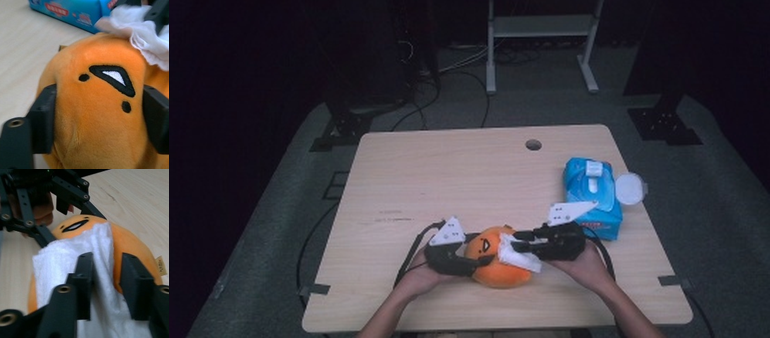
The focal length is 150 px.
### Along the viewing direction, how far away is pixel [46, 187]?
~7.3 inches

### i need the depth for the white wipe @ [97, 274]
~3.4 inches

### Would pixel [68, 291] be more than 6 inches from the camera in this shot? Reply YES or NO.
NO

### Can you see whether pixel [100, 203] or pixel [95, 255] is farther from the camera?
pixel [100, 203]

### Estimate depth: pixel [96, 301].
~3.3 inches

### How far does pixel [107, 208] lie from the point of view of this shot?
~13.3 inches

